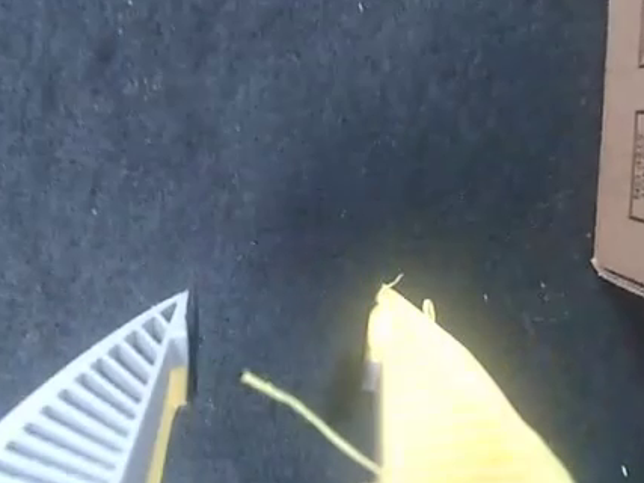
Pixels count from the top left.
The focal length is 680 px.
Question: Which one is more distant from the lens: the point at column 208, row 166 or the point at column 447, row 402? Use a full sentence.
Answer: Between the point at column 447, row 402 and the point at column 208, row 166, the one that lies farther from the camera is the point at column 208, row 166.

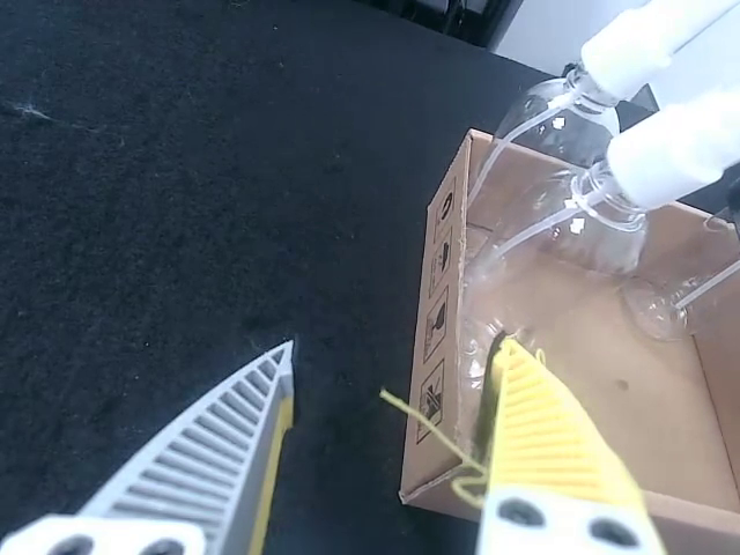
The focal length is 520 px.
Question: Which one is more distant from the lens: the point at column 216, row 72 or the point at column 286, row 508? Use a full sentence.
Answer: Between the point at column 286, row 508 and the point at column 216, row 72, the one that lies farther from the camera is the point at column 216, row 72.

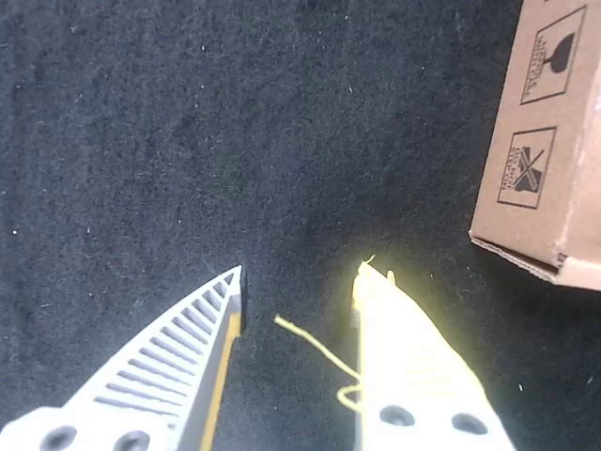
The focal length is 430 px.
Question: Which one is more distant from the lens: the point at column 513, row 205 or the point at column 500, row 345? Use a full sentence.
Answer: Between the point at column 500, row 345 and the point at column 513, row 205, the one that lies farther from the camera is the point at column 500, row 345.

